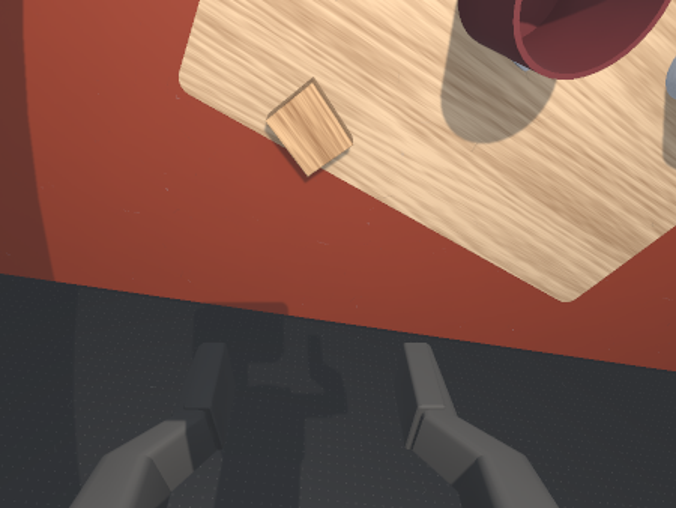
The gripper must shift which way to line up with point (x=12, y=158), left or right? Tell me briefly.
=> From the hand's current position, point (x=12, y=158) is to the left.
So is point (x=172, y=96) left of the fingers, or right of them? Tell me briefly.
=> The side of the gripper that point (x=172, y=96) is on is the left.
The distance from the gripper fingertips to the block at (x=310, y=127) is what? Tell me briefly.
=> The block at (x=310, y=127) is located 0.243 m from the end effector's fingertips.
